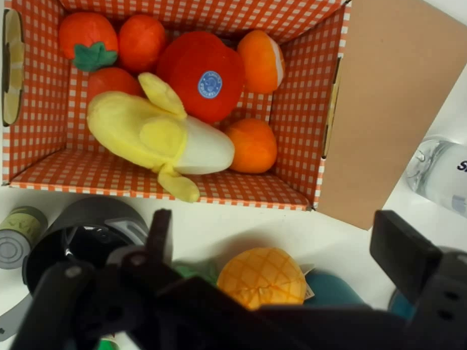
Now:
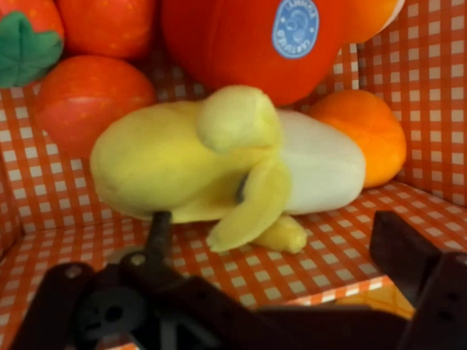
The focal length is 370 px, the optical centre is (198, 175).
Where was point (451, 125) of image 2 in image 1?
[298, 146]
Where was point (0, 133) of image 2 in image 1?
[71, 90]
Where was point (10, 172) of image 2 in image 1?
[69, 112]
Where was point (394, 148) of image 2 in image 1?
[265, 150]
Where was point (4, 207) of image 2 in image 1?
[61, 128]
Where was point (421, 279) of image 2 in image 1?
on the gripper
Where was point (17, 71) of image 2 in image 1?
[94, 66]
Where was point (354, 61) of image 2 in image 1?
[269, 105]
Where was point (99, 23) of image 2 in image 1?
[135, 51]
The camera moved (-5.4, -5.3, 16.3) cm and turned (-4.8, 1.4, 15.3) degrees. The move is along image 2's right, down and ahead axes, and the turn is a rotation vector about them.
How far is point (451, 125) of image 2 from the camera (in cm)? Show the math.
In image 1: (298, 146)
Lens distortion: small
Without the rotation = (298, 146) rotated by (4.8, -1.4, -15.3) degrees = (274, 91)
Parallax in x = 274 − 451 = -177 px
Pixels from centre = 274 − 198 = 76 px
Depth = (focal length × move right − pixels from centre × move ahead) / parallax = (370 × (-5.4) − 76 × 16.3) / (-177) = (-1998 − 1238.8) / (-177) = -3236.8 / (-177) = 18.3 cm
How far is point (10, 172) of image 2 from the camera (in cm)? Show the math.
In image 1: (69, 112)
Lens distortion: small
Without the rotation = (69, 112) rotated by (4.8, -1.4, -15.3) degrees = (40, 118)
Parallax in y = 118 − 172 = -54 px
Pixels from centre = 118 − 175 = -57 px
Depth = (focal length × move down − pixels from centre × move ahead) / parallax = (370 × (-5.3) − (-57) × 16.3) / (-54) = (-1961 − (-929.1)) / (-54) = -1031.9 / (-54) = 19.1 cm
